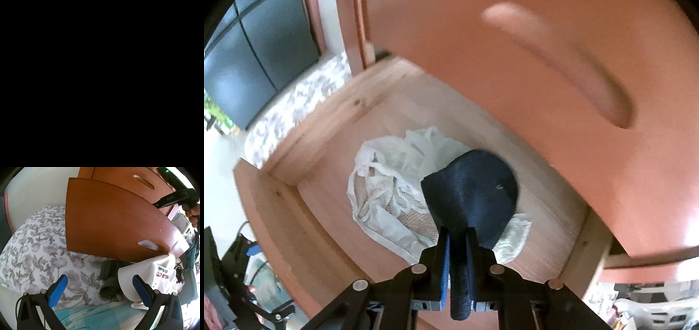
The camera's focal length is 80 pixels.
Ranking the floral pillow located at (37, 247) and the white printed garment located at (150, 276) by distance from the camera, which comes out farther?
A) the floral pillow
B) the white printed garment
A)
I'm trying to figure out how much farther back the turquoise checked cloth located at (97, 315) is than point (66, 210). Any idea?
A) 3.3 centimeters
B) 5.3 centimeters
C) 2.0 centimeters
A)
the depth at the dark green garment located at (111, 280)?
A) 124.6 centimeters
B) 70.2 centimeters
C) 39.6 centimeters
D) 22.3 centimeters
D)
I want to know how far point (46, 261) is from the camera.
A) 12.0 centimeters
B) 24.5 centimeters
B)
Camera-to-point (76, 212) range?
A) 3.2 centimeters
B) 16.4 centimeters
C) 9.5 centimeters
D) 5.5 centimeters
C)
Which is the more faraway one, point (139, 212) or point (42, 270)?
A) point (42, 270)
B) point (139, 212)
A)
